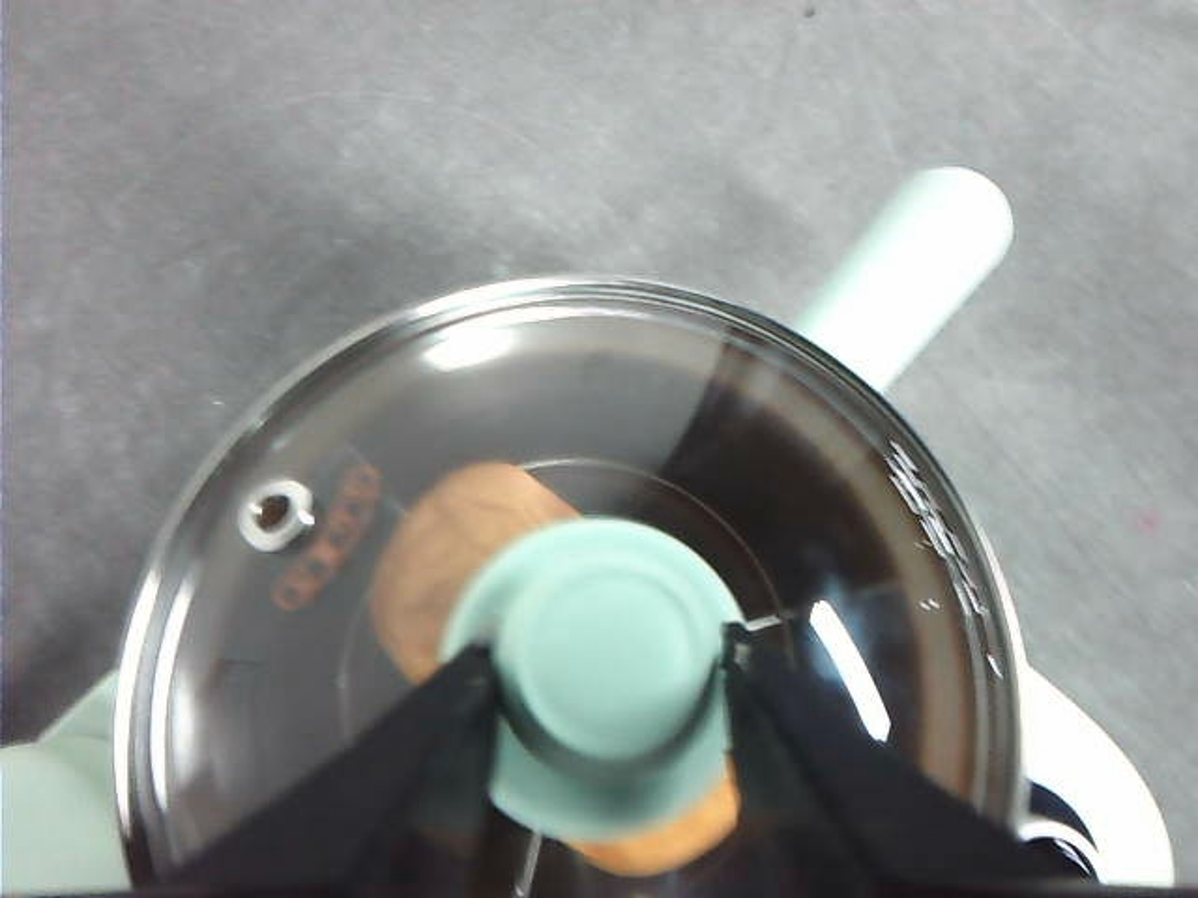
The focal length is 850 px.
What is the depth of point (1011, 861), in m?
0.07
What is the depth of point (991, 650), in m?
0.16
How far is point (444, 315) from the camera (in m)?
0.17
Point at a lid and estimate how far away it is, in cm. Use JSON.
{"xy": [642, 453], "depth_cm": 18.1}
